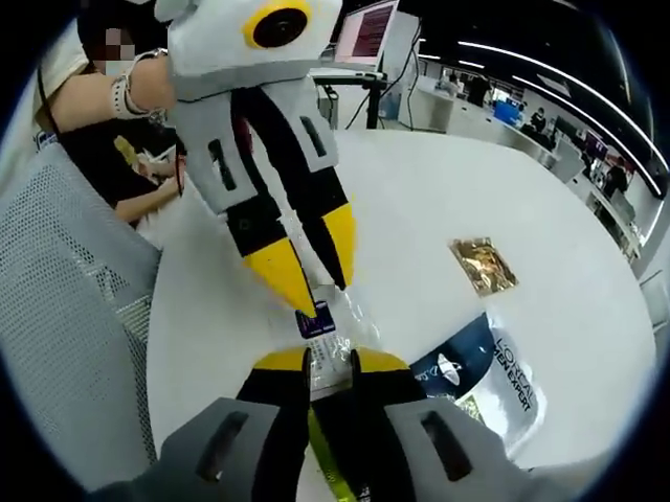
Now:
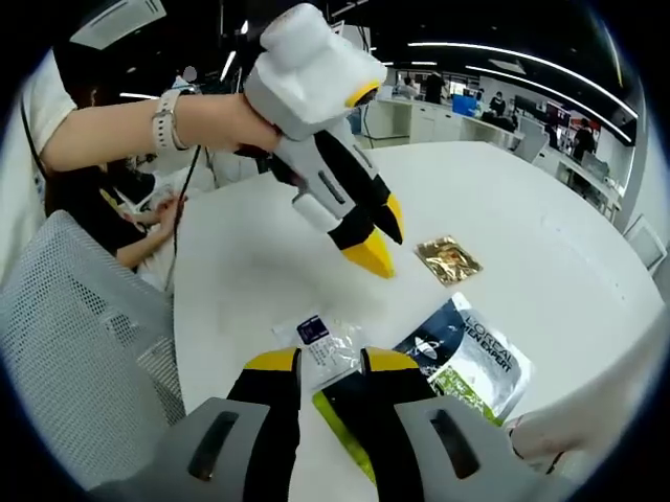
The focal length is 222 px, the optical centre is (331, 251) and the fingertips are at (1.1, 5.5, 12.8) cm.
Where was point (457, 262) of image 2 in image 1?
[494, 269]
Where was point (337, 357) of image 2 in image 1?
[338, 361]
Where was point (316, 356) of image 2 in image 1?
[313, 355]
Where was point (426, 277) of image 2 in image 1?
[460, 280]
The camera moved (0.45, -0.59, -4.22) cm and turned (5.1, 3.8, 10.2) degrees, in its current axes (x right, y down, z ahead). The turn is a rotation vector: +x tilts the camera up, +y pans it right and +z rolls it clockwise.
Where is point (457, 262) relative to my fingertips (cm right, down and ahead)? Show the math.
Match in image 1: (494, 269)
Lens distortion: too large to triangulate
Depth ≈ 22.2 cm
Right of the camera ≈ 14.1 cm
Down from the camera ≈ 1.2 cm
From the fingertips = (right, down, depth) - fingertips = (14.1, 1.2, 22.2) - (1.1, 5.5, 12.8) = (13.0, -4.3, 9.4) cm
Between the fingers? no
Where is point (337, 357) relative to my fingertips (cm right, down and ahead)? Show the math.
Match in image 1: (338, 361)
Lens distortion: small
Corrected for the turn = (338, 361) rotated by (-5.1, -3.8, -10.2) degrees = (345, 384)
Parallax in y = 384 - 357 = 27 px
Pixels from centre = 384 - 251 = 133 px
Depth = (focal length × move down - pixels from centre × move ahead) / parallax = (222 × (-0.59) - 133 × (-4.22)) / 27 = (-130.98 - (-561.26)) / 27 = 430.28 / 27 = 15.9 cm
Right of the camera ≈ 0.5 cm
Down from the camera ≈ 8.2 cm
From the fingertips = (right, down, depth) - fingertips = (0.5, 8.2, 15.9) - (1.1, 5.5, 12.8) = (-0.6, 2.7, 3.1) cm
Between the fingers? no
